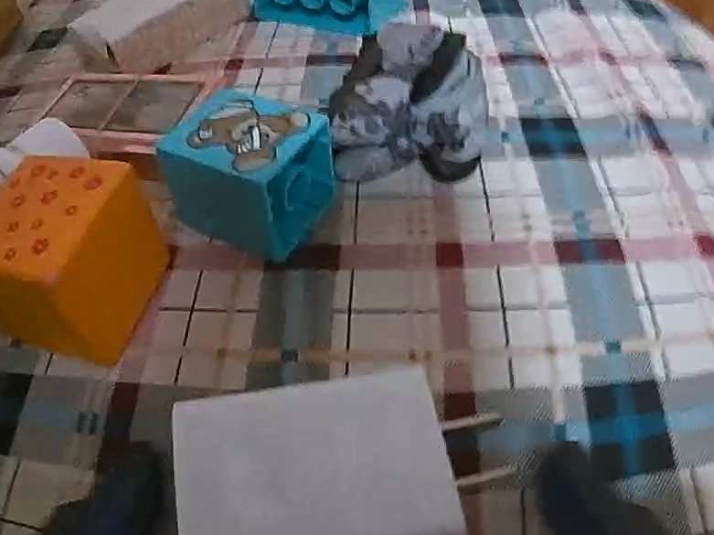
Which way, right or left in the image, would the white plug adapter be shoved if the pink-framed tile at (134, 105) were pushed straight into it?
right

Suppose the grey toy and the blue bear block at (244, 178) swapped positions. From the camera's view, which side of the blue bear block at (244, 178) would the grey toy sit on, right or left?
left

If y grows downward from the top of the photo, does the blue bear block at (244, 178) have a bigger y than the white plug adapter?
no

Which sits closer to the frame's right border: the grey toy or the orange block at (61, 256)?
the grey toy

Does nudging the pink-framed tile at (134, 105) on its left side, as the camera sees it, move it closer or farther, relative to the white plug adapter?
closer

